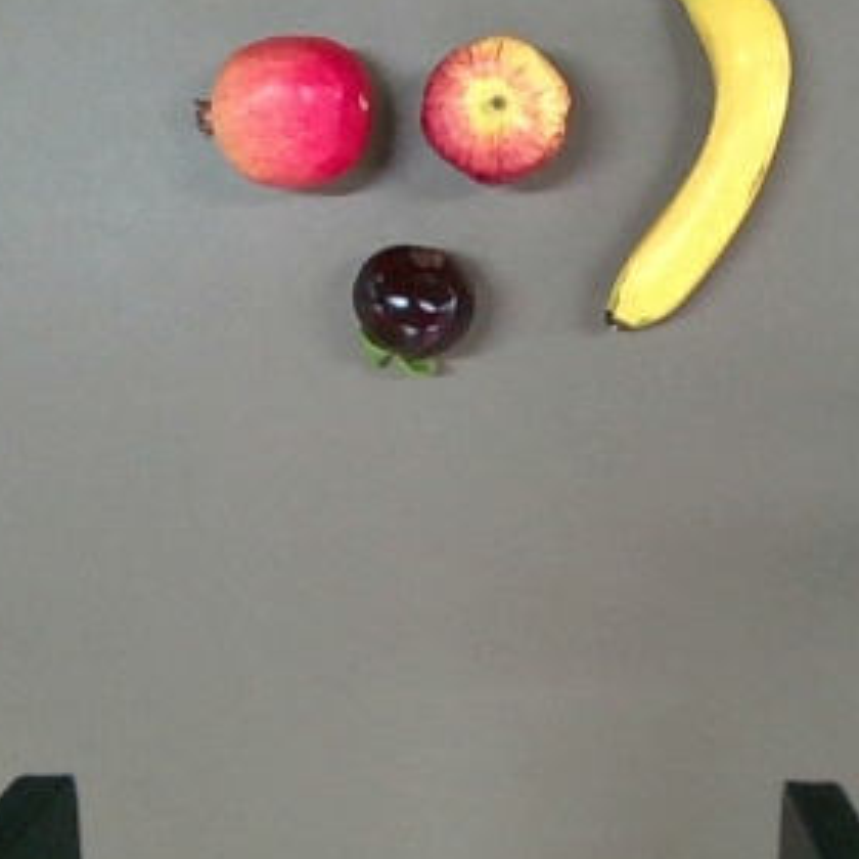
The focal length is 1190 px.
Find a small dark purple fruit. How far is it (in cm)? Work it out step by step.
Location: (415, 289)
Endpoints: (414, 246), (414, 369)
Size in pixels = 369 - 246 = 123 px
Actual size ≈ 6.1 cm
Distance from the camera = focal length · actual size / size in pixels = 1190 · 6.1 / 123 = 59.0 cm
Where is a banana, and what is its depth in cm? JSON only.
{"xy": [734, 19], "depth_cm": 57.3}
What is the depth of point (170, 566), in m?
0.666
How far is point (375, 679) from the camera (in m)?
0.667
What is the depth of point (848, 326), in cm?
62.1
